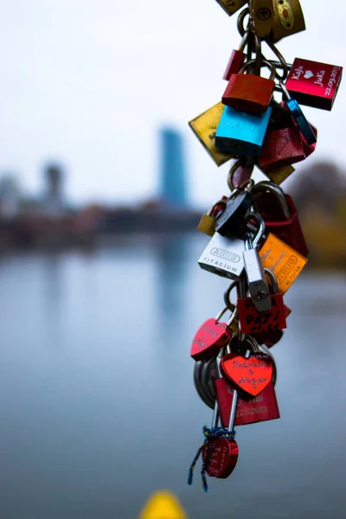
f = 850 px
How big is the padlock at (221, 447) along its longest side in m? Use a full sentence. The span of the padlock at (221, 447) along its longest direction is 0.084 metres.
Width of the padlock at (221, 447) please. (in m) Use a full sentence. The padlock at (221, 447) is roughly 0.024 metres across.
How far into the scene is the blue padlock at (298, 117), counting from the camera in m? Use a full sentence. The blue padlock at (298, 117) sits 0.624 metres from the camera.
